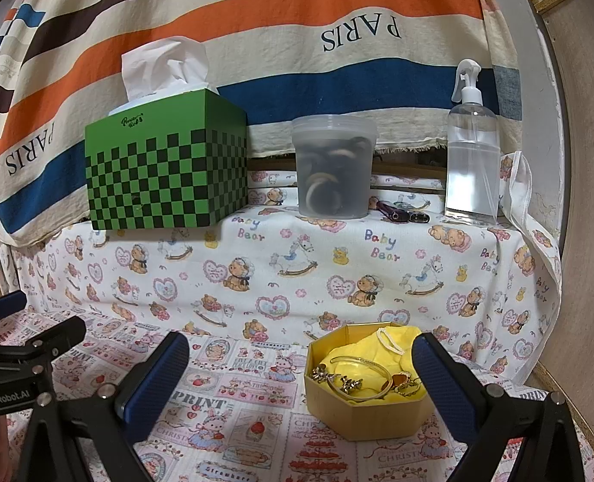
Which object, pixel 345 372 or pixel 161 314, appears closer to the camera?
pixel 345 372

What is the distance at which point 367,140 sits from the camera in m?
0.24

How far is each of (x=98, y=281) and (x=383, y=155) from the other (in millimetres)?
477

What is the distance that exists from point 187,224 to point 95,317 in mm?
256

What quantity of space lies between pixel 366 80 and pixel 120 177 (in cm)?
29.9

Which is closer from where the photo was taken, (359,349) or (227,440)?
(227,440)

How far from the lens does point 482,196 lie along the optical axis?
0.25 metres

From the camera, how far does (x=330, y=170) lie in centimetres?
25.0

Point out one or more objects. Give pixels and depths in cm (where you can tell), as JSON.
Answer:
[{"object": "gold bangle", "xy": [371, 369]}, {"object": "translucent tub", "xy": [333, 169], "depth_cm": 24.8}, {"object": "tan hexagonal box", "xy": [366, 415], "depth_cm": 14.3}, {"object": "green checkered tissue box", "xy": [165, 169], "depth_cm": 22.3}, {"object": "clear spray bottle", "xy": [470, 152]}]

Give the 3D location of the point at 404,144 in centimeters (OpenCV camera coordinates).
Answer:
(12.8, -11.8, 28.3)

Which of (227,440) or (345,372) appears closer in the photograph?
(227,440)

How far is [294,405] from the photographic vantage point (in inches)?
7.65

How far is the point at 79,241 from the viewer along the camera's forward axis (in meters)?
0.29

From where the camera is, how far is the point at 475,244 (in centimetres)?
22.3

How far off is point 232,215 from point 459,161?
0.27 meters

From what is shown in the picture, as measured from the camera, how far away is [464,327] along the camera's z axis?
9.83 inches

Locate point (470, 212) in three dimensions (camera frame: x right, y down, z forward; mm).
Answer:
(211, -38, 270)

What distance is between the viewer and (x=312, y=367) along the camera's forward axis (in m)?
0.21
